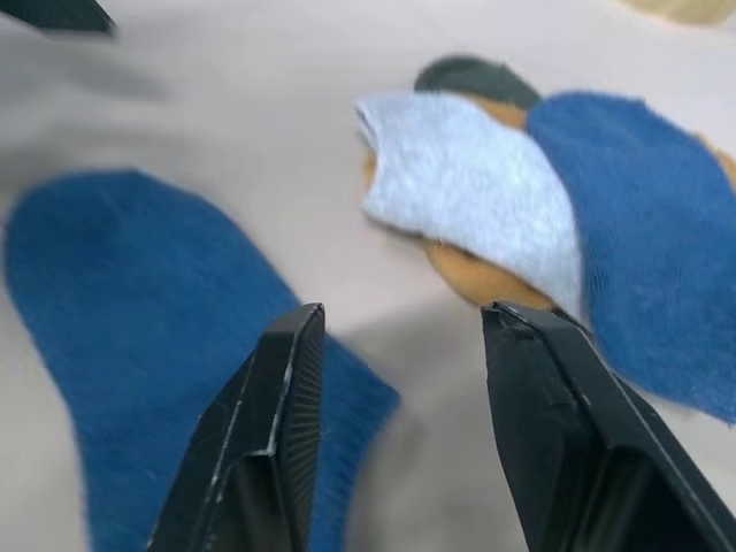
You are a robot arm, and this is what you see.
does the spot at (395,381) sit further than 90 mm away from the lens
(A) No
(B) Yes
(B)
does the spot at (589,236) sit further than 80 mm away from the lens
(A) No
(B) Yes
(B)
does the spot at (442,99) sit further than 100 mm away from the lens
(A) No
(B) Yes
(B)
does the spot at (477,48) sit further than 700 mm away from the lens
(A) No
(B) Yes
(A)
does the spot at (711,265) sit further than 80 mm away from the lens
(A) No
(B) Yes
(B)
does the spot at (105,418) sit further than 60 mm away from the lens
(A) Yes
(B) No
(A)
